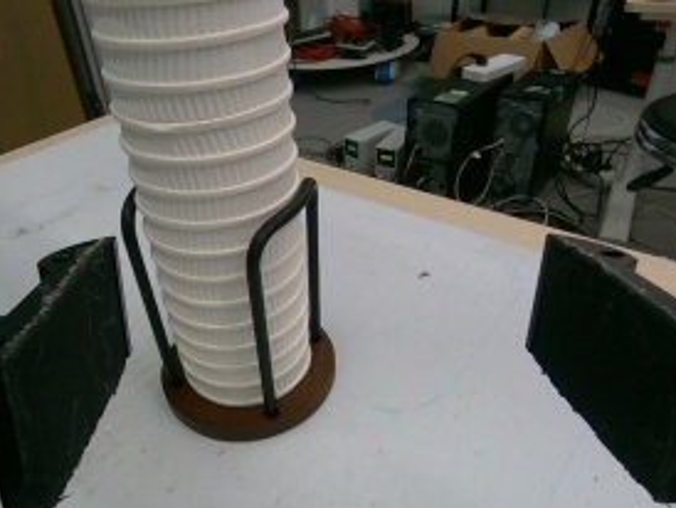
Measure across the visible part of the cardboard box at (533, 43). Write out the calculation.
Physical size ≈ 70.5 cm
Opposite edges: (434, 47), (594, 42)
Size in the image = √((594 − 434)² + (47 − 42)²) = 160 px
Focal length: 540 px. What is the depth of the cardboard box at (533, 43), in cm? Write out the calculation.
Distance from the camera = focal length × physical size ÷ size in the image = 540 × 70.5 ÷ 160 = 237.9 cm
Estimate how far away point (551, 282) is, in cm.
10.0
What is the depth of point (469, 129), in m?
1.637
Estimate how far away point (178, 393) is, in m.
0.310
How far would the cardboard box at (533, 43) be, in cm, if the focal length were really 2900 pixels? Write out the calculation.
Distance from the camera = focal length × physical size ÷ size in the image = 2900 × 70.5 ÷ 160 = 1277.8 cm
